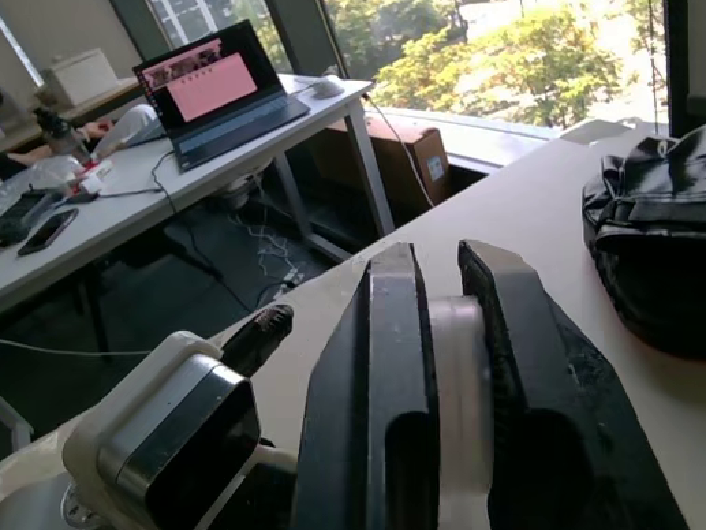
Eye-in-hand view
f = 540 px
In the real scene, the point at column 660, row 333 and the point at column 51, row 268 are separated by 93.9 centimetres, point to point.
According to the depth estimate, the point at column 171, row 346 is 17.2 centimetres from the camera.
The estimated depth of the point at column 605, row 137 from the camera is 68.4 centimetres.
